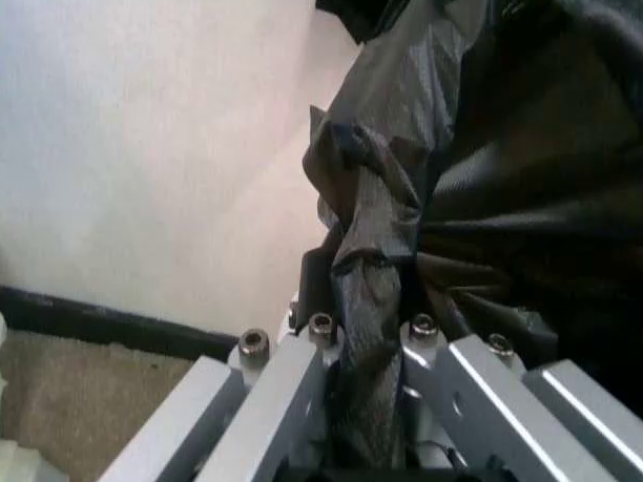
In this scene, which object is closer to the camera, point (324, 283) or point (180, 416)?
point (180, 416)

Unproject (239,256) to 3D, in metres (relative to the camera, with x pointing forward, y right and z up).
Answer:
(0.430, -0.104, -0.015)

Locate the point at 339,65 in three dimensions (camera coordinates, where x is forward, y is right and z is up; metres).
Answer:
(0.327, 0.018, 0.126)

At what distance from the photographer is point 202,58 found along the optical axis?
1.036 ft

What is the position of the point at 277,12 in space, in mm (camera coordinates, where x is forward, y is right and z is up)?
(301, -38, 152)

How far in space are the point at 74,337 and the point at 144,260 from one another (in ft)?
0.48

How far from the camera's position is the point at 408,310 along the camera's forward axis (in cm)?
10.4

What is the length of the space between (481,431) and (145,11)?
0.34 meters

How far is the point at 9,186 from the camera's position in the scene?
1.192 feet

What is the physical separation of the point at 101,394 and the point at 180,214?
0.697ft

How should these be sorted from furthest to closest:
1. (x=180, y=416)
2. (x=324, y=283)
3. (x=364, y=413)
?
(x=324, y=283), (x=364, y=413), (x=180, y=416)

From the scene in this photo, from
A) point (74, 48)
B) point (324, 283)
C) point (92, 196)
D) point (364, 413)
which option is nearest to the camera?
point (364, 413)

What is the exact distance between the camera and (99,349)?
46.6 cm

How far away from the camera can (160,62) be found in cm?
31.5

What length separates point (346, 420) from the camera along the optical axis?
0.294 ft

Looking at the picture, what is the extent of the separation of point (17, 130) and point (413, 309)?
41.6 centimetres

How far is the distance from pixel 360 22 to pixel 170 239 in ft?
0.93

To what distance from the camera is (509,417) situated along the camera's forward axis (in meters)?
0.06

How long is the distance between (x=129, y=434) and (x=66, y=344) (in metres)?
0.13

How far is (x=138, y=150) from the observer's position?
0.35 meters

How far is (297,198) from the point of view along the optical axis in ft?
1.30

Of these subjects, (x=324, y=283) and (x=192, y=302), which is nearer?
(x=324, y=283)

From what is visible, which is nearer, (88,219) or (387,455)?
(387,455)
